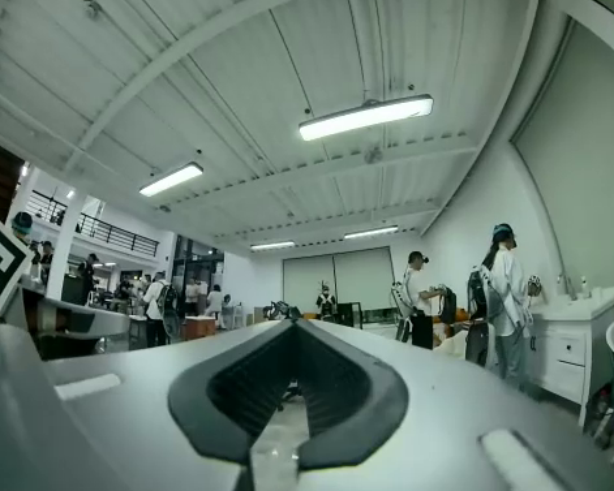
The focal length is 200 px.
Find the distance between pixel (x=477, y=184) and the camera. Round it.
Around 2.33 meters.
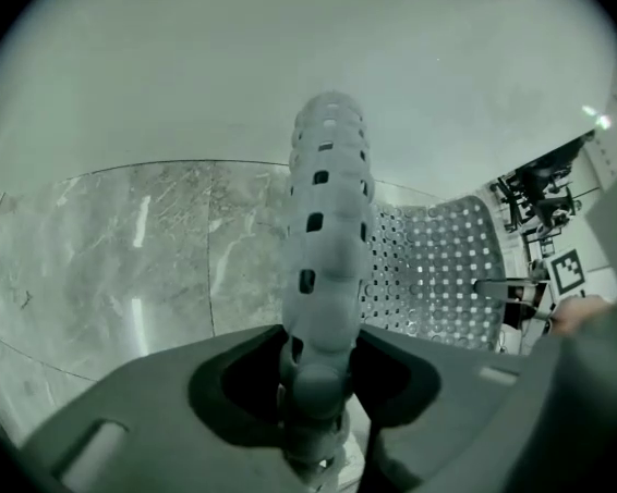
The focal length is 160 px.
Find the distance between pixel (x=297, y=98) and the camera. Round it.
Around 0.16 meters.
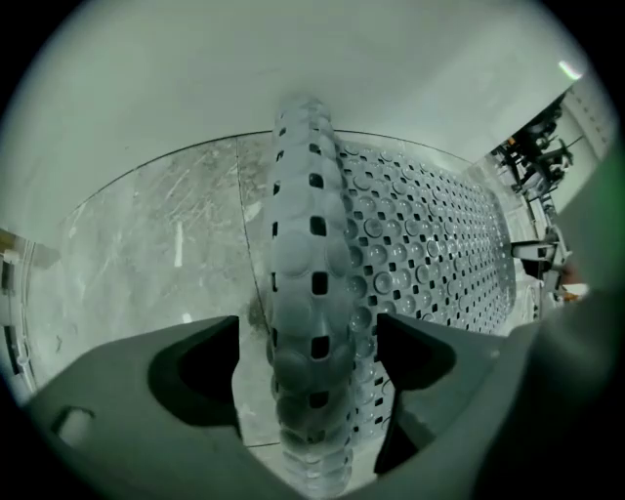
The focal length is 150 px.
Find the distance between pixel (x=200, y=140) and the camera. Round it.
Around 0.15 meters.
